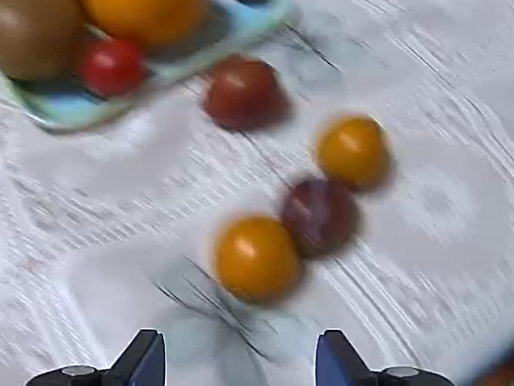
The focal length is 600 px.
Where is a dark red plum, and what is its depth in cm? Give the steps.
Pixel: (242, 94)
Edges: (203, 94), (287, 94)
Apparent span = 287 − 203 = 84 px
Physical span ≈ 4.4 cm
Distance = focal length × physical span / apparent span = 600 × 4.4 / 84 = 31.4 cm
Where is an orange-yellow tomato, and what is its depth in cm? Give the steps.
Pixel: (352, 152)
Edges: (320, 133), (391, 168)
Apparent span = √((391 − 320)² + (168 − 133)²) = 79 px
Physical span ≈ 4.1 cm
Distance = focal length × physical span / apparent span = 600 × 4.1 / 79 = 31.1 cm
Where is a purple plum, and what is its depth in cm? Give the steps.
Pixel: (318, 216)
Edges: (301, 179), (342, 249)
Apparent span = √((342 − 301)² + (249 − 179)²) = 81 px
Physical span ≈ 3.9 cm
Distance = focal length × physical span / apparent span = 600 × 3.9 / 81 = 28.9 cm
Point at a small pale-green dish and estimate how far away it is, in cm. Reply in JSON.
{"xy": [80, 112], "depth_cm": 30.7}
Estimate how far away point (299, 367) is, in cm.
25.7
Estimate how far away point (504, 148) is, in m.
0.336
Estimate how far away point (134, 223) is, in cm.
28.2
